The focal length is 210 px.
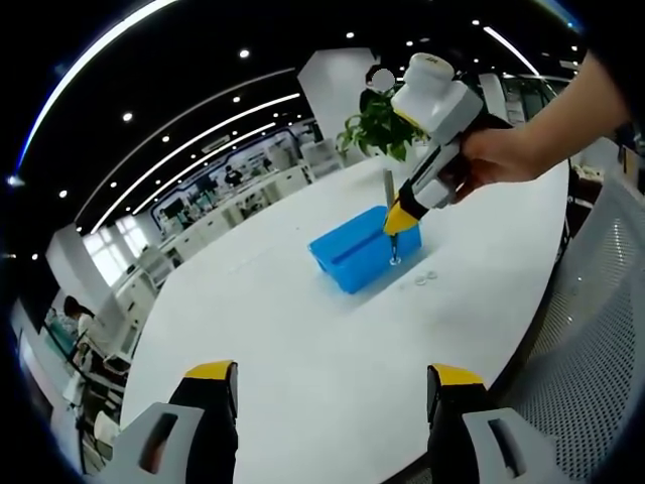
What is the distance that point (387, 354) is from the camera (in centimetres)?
21.2

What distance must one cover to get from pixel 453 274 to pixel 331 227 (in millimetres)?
344

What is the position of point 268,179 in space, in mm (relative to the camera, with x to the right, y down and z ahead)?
(-880, -1099, 2619)

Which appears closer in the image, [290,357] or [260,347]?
[290,357]

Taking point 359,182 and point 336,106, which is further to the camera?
point 336,106

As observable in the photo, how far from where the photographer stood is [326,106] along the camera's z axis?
2.788 metres

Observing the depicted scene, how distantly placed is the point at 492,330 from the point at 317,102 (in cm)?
385.4

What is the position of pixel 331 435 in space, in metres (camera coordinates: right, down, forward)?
(-0.003, 0.166, 0.155)

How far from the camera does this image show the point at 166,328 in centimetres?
44.5

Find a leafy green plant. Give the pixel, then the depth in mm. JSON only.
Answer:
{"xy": [372, 125], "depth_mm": 607}

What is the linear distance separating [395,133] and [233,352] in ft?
2.409

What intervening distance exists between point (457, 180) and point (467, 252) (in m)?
0.153

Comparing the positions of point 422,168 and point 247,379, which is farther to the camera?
point 247,379

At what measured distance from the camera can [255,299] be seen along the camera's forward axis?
15.63 inches

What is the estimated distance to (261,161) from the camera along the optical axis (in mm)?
4562

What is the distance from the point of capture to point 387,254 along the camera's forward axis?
1.031 ft

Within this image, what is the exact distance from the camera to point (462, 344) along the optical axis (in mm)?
182

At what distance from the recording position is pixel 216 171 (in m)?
4.293
